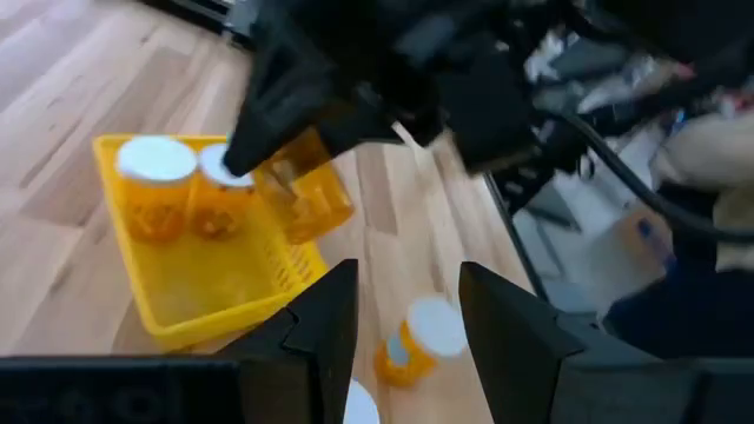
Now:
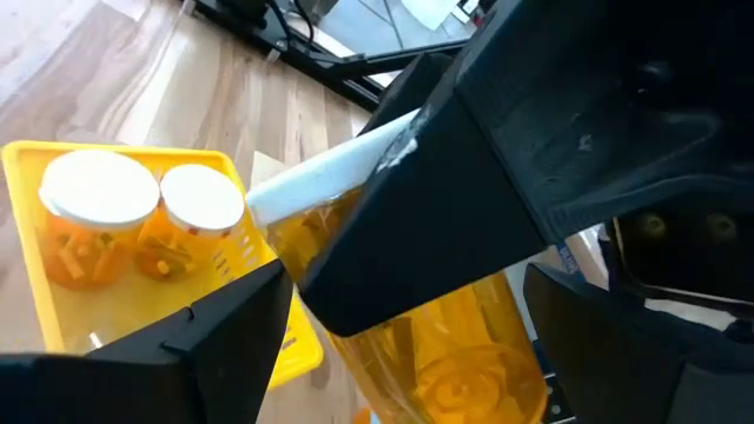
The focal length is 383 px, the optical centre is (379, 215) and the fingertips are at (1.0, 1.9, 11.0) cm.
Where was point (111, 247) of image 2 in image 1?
[171, 214]
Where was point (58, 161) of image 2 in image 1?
[126, 145]
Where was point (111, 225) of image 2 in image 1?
[163, 184]
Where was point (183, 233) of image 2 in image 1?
[216, 192]
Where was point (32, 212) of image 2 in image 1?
[114, 186]
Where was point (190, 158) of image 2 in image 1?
[223, 139]
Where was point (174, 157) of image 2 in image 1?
[211, 138]
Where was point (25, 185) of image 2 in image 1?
[106, 164]
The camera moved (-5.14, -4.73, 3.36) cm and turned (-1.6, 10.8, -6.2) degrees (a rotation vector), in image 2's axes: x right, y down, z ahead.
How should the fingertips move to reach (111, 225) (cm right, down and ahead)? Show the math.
Match in image 1: (163, 184)
Lens distortion: small
Without the rotation = (163, 184) rotated by (1.6, -10.8, 6.2) degrees = (60, 137)
Shift in y = 137 - 225 = -88 px
Pixels from centre = 137 - 215 = -78 px
Depth = (focal length * move down - pixels from centre * move ahead) / shift = (383 * (-4.73) - (-78) * 3.36) / (-88) = (-1811.59 - (-262.08)) / (-88) = -1549.51 / (-88) = 17.6 cm
Right of the camera ~ -12.5 cm
Down from the camera ~ 0.5 cm
From the fingertips = (right, down, depth) - fingertips = (-12.5, 0.5, 17.6) - (1.0, 1.9, 11.0) = (-13.5, -1.4, 6.6) cm
Is that point where the fingertips would close? no
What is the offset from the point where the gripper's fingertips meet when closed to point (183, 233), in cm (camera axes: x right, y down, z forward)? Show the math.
Match in image 1: (216, 192)
Lens distortion: small
Without the rotation = (216, 192) rotated by (1.6, -10.8, 6.2) degrees = (126, 155)
Shift in y = 155 - 233 = -78 px
Pixels from centre = 155 - 215 = -60 px
Depth = (focal length * move down - pixels from centre * move ahead) / shift = (383 * (-4.73) - (-60) * 3.36) / (-78) = (-1811.59 - (-201.6)) / (-78) = -1609.99 / (-78) = 20.6 cm
Right of the camera = (x - centre x) * depth / focal length = (183 - 379) * 20.6 / 383 = -10.5 cm
Down from the camera = (y - centre y) * depth / focal length = (233 - 215) * 20.6 / 383 = 1.0 cm
From the fingertips = (right, down, depth) - fingertips = (-10.5, 1.0, 20.6) - (1.0, 1.9, 11.0) = (-11.5, -0.9, 9.6) cm
Is that point where the fingertips would close? no
